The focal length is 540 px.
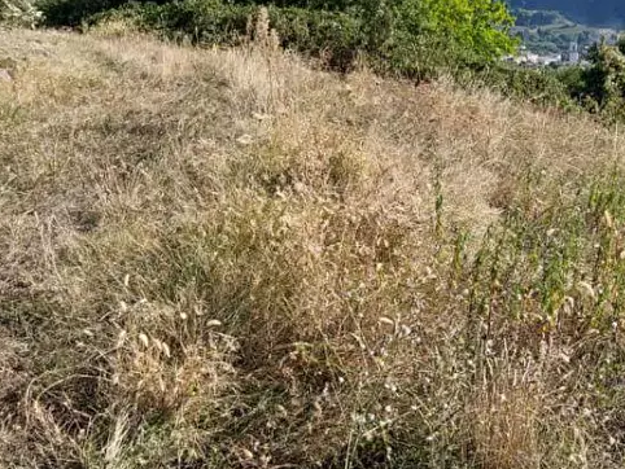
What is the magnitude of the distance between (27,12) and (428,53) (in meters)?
5.72

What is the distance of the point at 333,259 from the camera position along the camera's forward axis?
2528mm

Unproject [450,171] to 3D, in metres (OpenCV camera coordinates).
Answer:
(1.02, -0.46, 3.87)

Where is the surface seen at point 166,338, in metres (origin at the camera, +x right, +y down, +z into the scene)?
(-0.56, 0.41, 2.22)

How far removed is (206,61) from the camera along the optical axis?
695 centimetres

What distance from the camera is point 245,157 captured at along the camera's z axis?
3.69 m

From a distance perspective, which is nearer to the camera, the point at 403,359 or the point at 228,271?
the point at 403,359

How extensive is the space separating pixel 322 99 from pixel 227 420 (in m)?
3.80

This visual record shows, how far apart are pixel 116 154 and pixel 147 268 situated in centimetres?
194

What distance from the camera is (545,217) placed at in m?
3.02

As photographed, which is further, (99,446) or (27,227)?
(27,227)

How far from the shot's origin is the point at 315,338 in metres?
2.23

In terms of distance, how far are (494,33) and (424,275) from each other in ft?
90.0

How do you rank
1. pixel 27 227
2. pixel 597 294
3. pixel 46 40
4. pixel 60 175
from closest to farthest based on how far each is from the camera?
pixel 597 294 < pixel 27 227 < pixel 60 175 < pixel 46 40

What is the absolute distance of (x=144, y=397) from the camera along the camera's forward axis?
6.45 ft

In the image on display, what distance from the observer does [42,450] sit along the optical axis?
186 cm

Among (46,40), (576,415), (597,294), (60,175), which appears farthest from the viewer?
(46,40)

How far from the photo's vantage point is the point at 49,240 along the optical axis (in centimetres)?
302

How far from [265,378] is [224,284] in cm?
48

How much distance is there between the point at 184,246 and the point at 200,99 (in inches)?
125

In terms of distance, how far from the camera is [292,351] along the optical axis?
7.20 ft

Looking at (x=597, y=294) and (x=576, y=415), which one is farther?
(x=597, y=294)

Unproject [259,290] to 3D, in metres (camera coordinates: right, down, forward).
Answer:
(-0.21, 0.24, 2.39)
